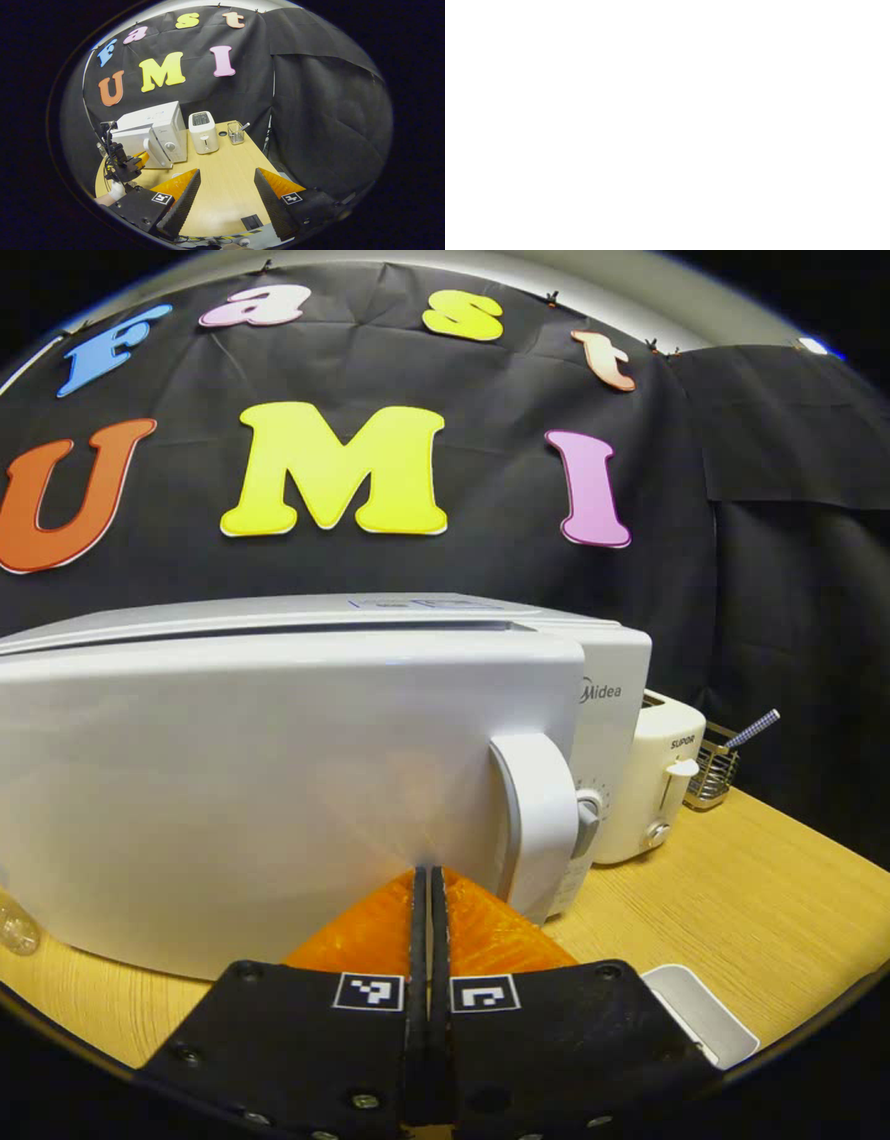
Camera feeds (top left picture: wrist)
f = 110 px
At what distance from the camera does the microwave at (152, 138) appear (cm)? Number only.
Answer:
35.8
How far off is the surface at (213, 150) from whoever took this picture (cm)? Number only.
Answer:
54.8
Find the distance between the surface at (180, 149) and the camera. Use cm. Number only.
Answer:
44.5
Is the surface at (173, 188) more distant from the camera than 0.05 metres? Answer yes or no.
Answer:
yes
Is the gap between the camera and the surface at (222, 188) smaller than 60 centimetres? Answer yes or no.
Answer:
yes
